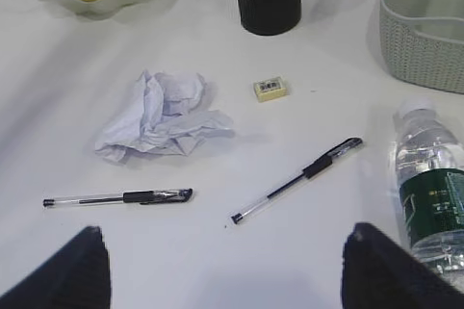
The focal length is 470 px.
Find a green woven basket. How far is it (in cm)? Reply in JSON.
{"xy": [456, 22], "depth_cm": 41.8}
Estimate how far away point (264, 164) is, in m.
0.473
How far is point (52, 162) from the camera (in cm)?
51.7
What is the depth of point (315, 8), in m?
0.623
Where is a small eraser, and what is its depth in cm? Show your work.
Position in the image: (270, 88)
Edge pixels: (255, 93), (286, 85)
Size in the image = √((286 - 255)² + (93 - 85)²) = 32 px
True size ≈ 3.5 cm
Distance from the camera = focal length × true size / size in the image = 470 × 3.5 / 32 = 51.4 cm
